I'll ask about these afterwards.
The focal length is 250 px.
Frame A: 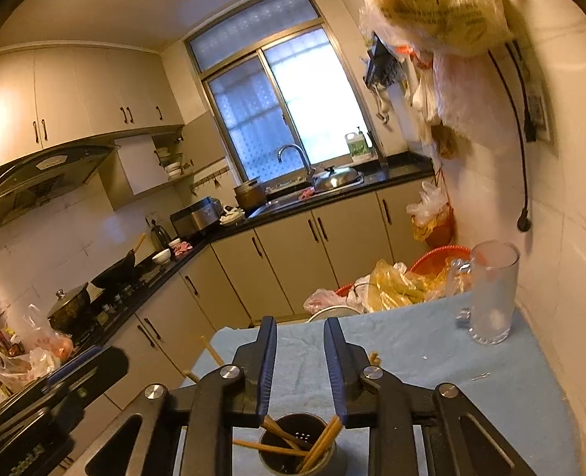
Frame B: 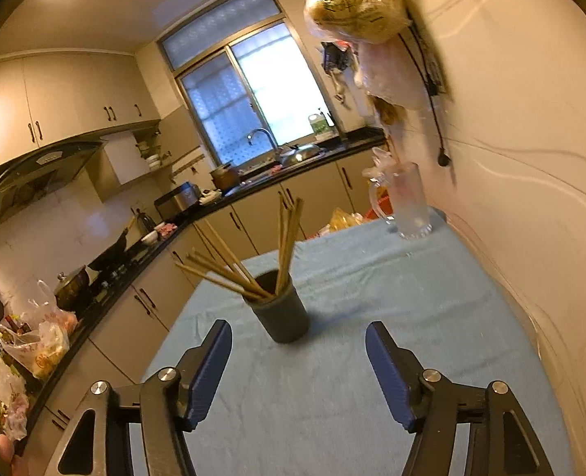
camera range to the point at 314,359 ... 1.1 feet
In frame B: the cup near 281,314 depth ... 1.2 feet
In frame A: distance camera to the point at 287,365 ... 1.4 feet
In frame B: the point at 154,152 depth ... 6.6 feet
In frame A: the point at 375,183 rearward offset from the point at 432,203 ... 0.9 feet
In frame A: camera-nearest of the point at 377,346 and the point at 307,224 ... The point at 377,346
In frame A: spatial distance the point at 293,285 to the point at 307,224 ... 1.5 feet
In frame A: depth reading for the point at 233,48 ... 5.6 feet
